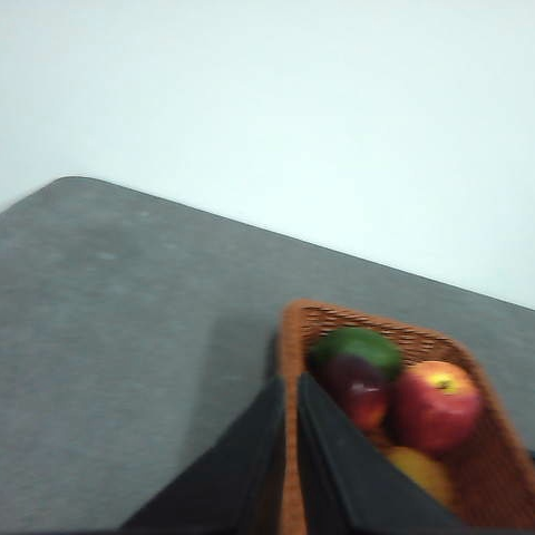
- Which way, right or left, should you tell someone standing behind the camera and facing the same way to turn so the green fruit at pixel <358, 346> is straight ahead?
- Right.
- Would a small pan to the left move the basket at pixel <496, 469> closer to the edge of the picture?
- Yes.
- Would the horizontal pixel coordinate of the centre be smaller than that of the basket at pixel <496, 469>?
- Yes.
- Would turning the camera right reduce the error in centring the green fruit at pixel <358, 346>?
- Yes.
